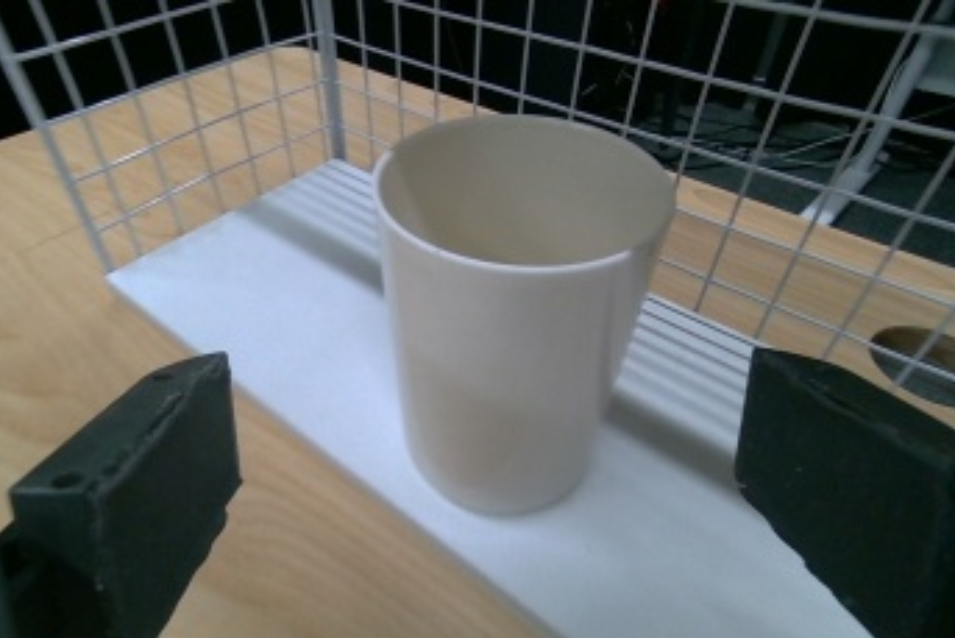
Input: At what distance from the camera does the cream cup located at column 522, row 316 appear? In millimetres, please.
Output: 127
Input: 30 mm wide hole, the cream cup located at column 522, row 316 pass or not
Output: nope
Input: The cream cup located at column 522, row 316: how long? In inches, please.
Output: 4.5
